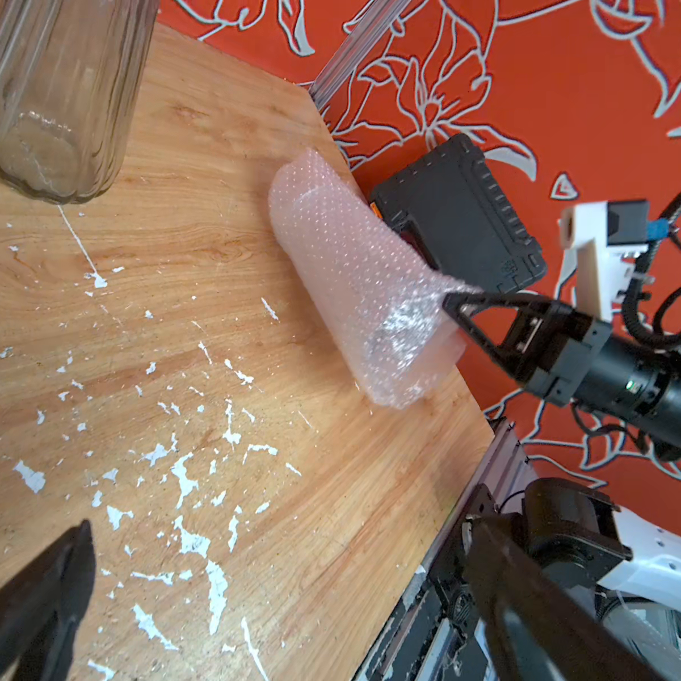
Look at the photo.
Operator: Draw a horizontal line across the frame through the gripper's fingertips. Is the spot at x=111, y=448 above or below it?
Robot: Above.
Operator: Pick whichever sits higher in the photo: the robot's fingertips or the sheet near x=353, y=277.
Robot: The sheet near x=353, y=277.
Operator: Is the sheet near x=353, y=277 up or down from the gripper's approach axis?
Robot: Down.
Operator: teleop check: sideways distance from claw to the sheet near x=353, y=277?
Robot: 66 mm right.
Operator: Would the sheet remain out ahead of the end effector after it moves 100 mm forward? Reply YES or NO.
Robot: YES.
